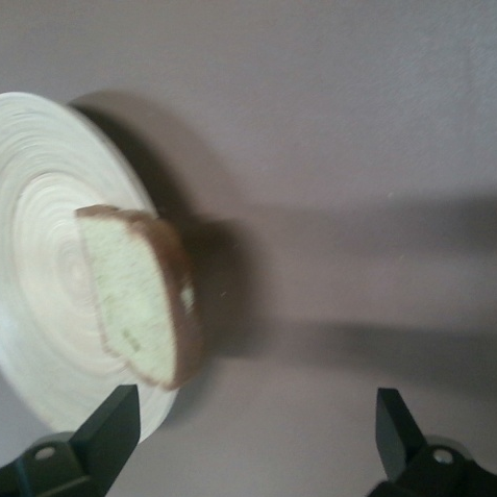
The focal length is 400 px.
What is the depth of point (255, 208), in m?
0.264
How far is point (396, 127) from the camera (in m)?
0.209
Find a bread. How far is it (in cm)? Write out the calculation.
Pixel: (140, 297)
Edge pixels: (126, 210), (163, 388)
Size in the image = sqrt((163 - 126)**2 + (388 - 210)**2) = 182 px
True size ~ 10.8 cm
Distance = focal length * true size / size in the image = 400 * 10.8 / 182 = 23.7 cm
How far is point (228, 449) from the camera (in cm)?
33.0
